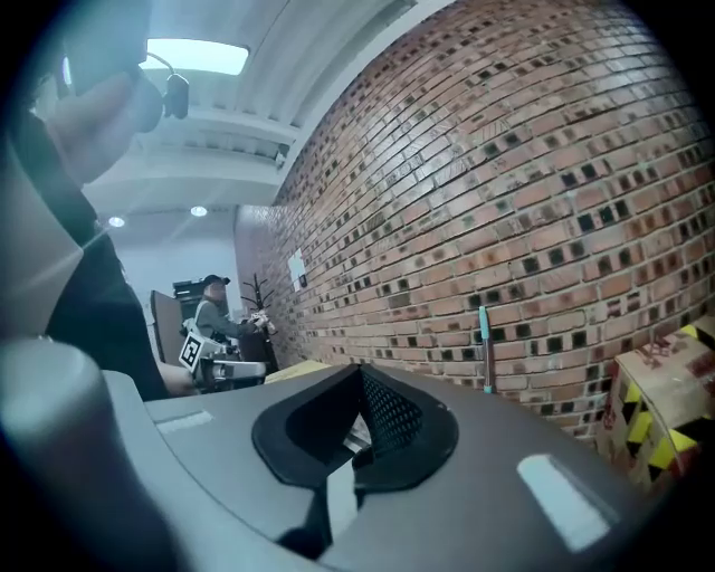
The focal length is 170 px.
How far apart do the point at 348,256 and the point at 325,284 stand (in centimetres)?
28.6

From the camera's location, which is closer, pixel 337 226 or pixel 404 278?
pixel 404 278

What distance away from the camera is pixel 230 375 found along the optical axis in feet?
0.723

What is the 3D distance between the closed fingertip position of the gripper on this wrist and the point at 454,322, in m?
0.551

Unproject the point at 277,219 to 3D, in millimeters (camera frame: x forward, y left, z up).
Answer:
(1642, 867, 673)

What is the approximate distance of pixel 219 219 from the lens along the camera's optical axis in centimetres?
411.3

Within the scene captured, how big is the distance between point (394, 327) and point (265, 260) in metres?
2.094

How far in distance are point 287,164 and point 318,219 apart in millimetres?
897

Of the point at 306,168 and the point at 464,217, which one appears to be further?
the point at 306,168

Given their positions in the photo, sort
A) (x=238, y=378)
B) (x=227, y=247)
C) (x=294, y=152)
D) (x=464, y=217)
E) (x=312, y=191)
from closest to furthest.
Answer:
1. (x=238, y=378)
2. (x=464, y=217)
3. (x=312, y=191)
4. (x=294, y=152)
5. (x=227, y=247)

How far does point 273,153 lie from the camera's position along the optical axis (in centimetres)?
148.6

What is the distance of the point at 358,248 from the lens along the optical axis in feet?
2.728

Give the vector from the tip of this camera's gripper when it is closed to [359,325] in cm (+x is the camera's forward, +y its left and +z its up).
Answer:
(78.7, -0.8, -18.0)

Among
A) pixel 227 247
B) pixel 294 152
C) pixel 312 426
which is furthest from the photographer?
pixel 227 247

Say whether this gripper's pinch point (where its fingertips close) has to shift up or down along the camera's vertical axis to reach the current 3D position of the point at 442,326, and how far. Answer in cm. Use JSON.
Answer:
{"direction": "down", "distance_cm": 10.8}

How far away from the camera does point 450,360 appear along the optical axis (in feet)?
1.804

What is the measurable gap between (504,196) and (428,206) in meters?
0.252

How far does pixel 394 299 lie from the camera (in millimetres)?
709

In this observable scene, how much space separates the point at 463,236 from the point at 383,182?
410mm

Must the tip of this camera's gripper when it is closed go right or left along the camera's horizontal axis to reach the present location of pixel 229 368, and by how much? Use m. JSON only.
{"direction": "left", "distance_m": 0.210}

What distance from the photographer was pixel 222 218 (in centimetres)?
418.6

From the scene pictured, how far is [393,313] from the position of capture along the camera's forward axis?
0.720m

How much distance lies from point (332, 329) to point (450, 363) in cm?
74.7

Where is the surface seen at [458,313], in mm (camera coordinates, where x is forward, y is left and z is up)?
(522, -339, -105)

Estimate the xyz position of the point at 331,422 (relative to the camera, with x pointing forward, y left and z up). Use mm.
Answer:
(74, 15, -74)

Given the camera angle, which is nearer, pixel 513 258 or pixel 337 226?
pixel 513 258

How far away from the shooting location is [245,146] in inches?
49.81
